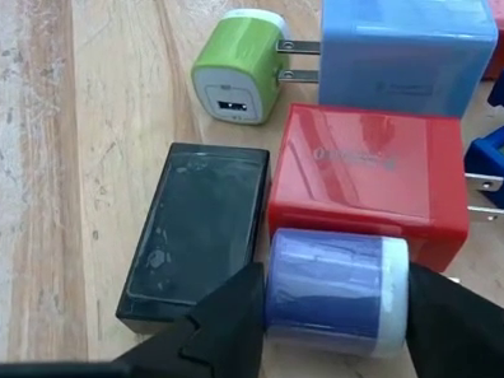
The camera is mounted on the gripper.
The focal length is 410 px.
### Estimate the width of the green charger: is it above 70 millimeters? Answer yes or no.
no

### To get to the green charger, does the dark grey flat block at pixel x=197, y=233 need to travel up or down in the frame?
up

